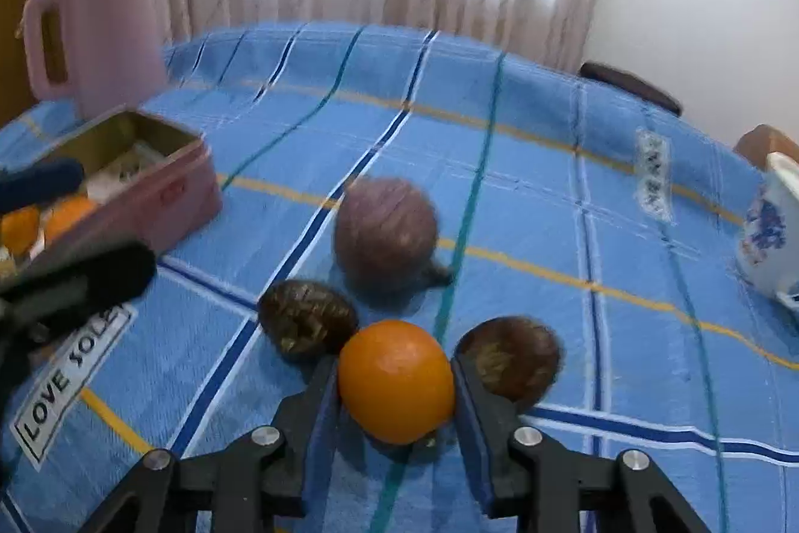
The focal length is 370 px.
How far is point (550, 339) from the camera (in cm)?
11.9
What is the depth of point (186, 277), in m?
0.167
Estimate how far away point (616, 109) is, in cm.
26.8
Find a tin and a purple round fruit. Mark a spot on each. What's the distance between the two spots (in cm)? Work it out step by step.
Tin: at (171, 191), depth ~ 16.8 cm
Purple round fruit: at (386, 231), depth ~ 14.3 cm
Offset in the image plane ~ 11.8 cm
Depth offset = 16.8 - 14.3 = 2.5 cm
Straight-line distance = sqrt(offset in the image plane**2 + depth offset**2) = sqrt(11.8**2 + 2.5**2) = 12.1 cm
